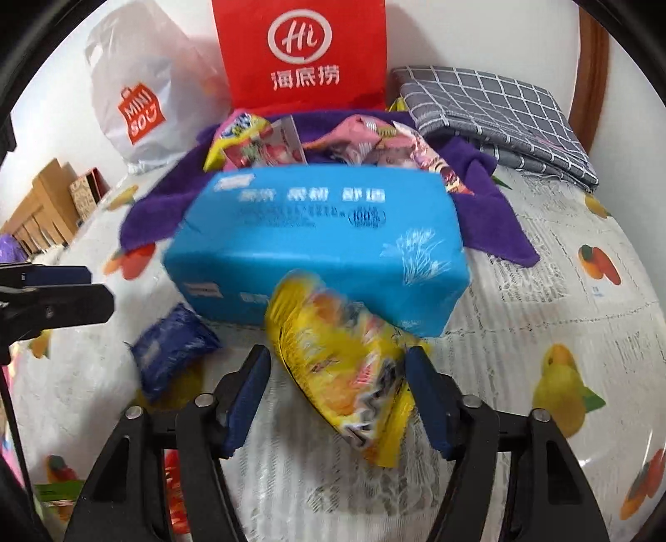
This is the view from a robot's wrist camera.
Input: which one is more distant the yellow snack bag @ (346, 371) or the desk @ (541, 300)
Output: The desk.
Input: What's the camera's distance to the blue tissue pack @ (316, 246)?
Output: About 4.2 inches.
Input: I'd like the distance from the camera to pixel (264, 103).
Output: About 11.7 inches.
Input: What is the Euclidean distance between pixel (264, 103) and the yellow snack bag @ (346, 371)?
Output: About 14.8 inches.
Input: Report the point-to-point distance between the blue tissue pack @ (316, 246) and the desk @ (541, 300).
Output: About 6.6 inches.
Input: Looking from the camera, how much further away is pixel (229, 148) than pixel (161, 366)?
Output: About 2.1 inches.
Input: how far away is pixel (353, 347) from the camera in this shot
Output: About 3.8 inches.
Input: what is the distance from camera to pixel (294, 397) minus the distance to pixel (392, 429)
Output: About 1.2 inches.
